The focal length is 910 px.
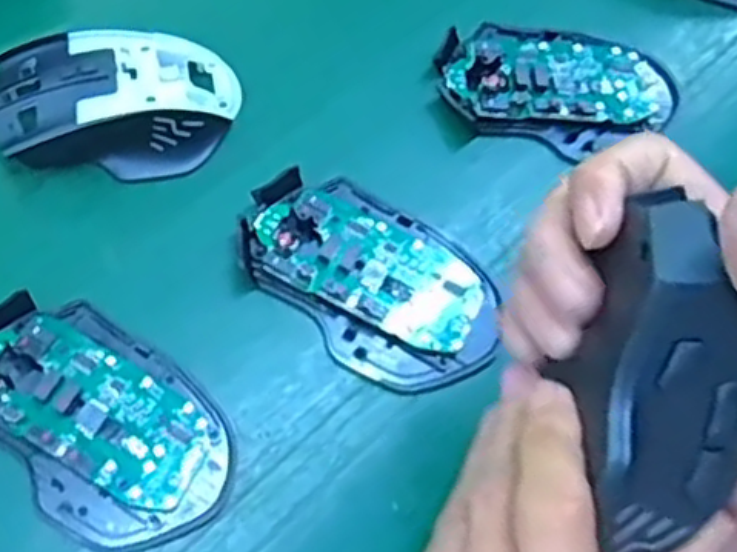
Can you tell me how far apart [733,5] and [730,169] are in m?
0.098

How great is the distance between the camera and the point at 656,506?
0.849ft

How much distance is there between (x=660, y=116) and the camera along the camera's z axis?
0.465m

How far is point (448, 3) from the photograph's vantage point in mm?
474

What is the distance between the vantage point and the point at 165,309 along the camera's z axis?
38.8cm

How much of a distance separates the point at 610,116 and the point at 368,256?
14.2cm

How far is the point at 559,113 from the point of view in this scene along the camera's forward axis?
0.447m

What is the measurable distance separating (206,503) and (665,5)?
34.7 centimetres

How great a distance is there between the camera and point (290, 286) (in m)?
0.394

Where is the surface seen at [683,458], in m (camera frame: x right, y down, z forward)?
(0.076, 0.044, 0.255)

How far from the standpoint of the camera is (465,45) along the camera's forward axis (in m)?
0.466

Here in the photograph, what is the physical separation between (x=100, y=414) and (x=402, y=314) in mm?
130

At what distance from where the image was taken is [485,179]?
0.440m

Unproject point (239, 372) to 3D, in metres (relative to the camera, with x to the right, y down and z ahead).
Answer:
(-0.055, 0.039, 0.380)

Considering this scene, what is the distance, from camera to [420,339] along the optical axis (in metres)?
0.393

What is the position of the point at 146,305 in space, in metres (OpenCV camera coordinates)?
(-0.096, 0.012, 0.386)

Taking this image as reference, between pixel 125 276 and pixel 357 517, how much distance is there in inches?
5.39

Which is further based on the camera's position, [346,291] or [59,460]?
[346,291]

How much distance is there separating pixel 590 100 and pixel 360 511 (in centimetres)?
22.3

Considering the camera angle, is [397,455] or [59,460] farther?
[397,455]

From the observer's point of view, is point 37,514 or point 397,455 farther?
point 397,455
